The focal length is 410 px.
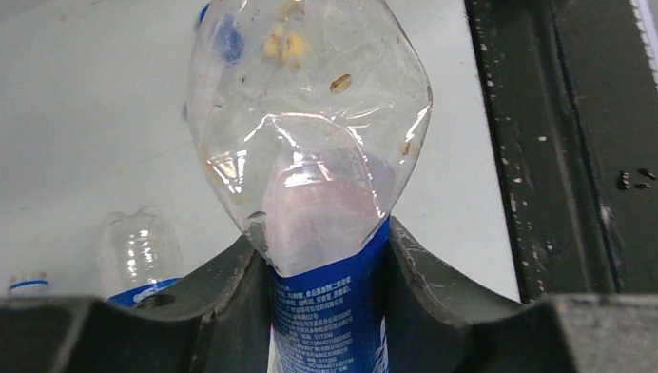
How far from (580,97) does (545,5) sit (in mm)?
86

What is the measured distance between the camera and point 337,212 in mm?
100

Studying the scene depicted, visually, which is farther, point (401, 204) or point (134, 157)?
point (134, 157)

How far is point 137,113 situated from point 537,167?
0.376 metres

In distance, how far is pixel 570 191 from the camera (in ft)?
0.987

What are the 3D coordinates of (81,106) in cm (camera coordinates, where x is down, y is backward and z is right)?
(-8.6, -43.6, -26.4)

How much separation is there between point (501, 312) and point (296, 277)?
53 mm

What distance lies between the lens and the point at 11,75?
0.471 metres

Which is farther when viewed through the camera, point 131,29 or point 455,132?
point 131,29

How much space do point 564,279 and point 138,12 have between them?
48.1cm

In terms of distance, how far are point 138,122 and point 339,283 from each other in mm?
374

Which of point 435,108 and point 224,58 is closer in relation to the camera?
point 224,58

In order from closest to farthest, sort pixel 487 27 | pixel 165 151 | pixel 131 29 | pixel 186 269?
pixel 487 27
pixel 186 269
pixel 165 151
pixel 131 29

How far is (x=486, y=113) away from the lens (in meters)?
0.333

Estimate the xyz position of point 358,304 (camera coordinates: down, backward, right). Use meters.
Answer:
(0.033, -0.115, 0.008)

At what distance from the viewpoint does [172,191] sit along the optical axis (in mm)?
389

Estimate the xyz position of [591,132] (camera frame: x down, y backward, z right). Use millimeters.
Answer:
(-41, -302, 200)

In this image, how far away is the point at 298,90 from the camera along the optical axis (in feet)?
0.312

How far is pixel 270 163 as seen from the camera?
0.096 meters

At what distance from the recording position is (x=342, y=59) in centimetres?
9.6

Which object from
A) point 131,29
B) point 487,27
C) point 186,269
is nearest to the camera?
point 487,27

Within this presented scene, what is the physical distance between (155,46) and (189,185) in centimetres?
16.0

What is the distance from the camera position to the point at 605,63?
30.9 cm
